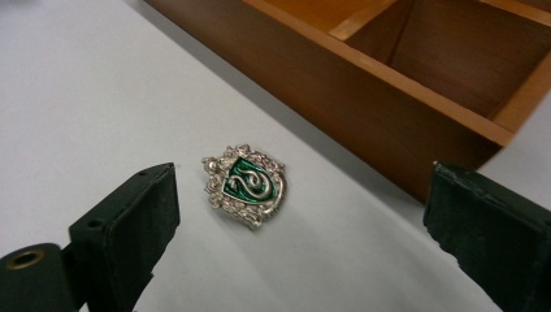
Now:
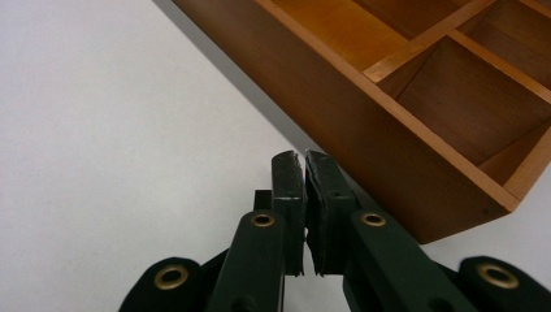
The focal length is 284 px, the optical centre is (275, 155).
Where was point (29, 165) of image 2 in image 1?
[42, 179]
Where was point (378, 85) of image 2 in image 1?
[347, 42]
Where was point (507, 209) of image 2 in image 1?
[499, 144]
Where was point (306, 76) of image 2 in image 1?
[279, 51]
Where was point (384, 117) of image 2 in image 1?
[355, 73]
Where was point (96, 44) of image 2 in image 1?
[96, 64]
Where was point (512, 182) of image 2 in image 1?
[505, 115]
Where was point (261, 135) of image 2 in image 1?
[251, 121]
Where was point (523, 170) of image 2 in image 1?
[517, 101]
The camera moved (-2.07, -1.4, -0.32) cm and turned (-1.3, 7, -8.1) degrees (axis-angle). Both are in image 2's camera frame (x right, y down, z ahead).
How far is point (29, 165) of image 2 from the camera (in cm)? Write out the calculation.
In image 1: (42, 179)
Lens distortion: small
Without the rotation = (42, 179) rotated by (1.3, -7, 8.1) degrees = (-23, 135)
Shift in x = -23 - 29 = -52 px
Pixels from centre = -23 - 275 = -298 px
Depth = (focal length × move right - pixels from centre × move ahead) / shift = (284 × (-2.07) - (-298) × (-0.32)) / (-52) = (-587.88 - 95.36) / (-52) = -683.24 / (-52) = 13.1 cm
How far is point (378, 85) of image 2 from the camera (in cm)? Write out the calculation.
In image 1: (347, 42)
Lens distortion: small
Without the rotation = (347, 42) rotated by (1.3, -7, 8.1) degrees = (327, 46)
Shift in x = 327 - 378 = -51 px
Pixels from centre = 327 - 275 = 52 px
Depth = (focal length × move right - pixels from centre × move ahead) / shift = (284 × (-2.07) - 52 × (-0.32)) / (-51) = (-587.88 - (-16.64)) / (-51) = -571.24 / (-51) = 11.2 cm
